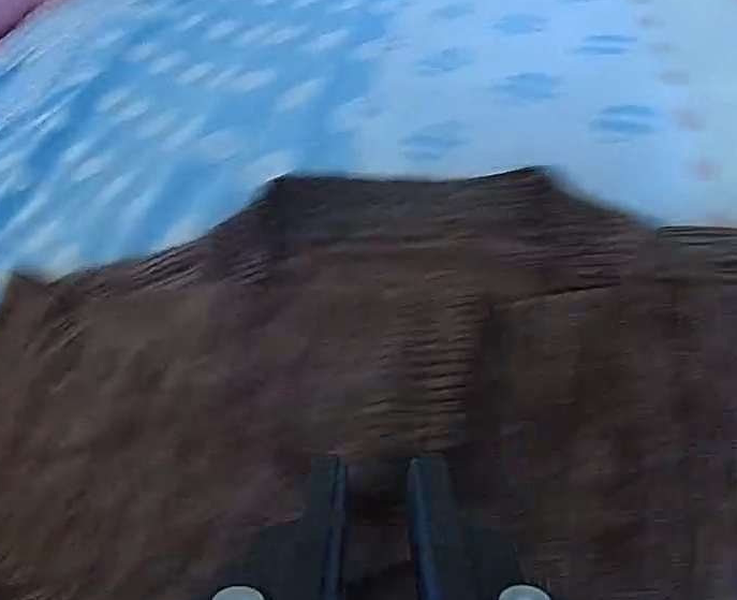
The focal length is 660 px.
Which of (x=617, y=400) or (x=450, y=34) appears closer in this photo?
(x=617, y=400)

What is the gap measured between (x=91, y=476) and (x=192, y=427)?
0.148 feet

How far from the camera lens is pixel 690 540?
0.141 m

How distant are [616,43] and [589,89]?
5.0 centimetres

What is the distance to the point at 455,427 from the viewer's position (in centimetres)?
18.5

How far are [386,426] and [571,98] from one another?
7.31 inches

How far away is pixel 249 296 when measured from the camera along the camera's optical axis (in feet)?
0.836

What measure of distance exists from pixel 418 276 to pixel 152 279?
0.131 m

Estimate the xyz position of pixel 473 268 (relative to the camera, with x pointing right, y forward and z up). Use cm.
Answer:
(3.6, 22.6, 1.1)

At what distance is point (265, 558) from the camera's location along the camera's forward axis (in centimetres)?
8.8

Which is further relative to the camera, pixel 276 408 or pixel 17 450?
pixel 17 450

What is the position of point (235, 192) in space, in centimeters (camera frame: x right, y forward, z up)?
(-6.6, 32.3, 5.4)

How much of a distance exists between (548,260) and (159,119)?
323 millimetres

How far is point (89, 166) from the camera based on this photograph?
43.4cm

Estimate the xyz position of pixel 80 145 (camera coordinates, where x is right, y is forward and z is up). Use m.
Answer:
(-0.222, 0.467, 0.120)

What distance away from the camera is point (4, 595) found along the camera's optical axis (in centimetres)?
19.5

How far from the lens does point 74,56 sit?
25.88 inches

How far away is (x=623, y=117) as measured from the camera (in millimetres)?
268

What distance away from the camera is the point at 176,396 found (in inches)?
9.23

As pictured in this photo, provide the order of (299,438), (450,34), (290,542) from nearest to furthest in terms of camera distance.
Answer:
(290,542), (299,438), (450,34)

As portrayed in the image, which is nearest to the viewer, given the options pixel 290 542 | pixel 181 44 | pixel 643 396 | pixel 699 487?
pixel 290 542

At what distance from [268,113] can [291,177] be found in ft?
0.361

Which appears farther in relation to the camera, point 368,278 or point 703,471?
point 368,278
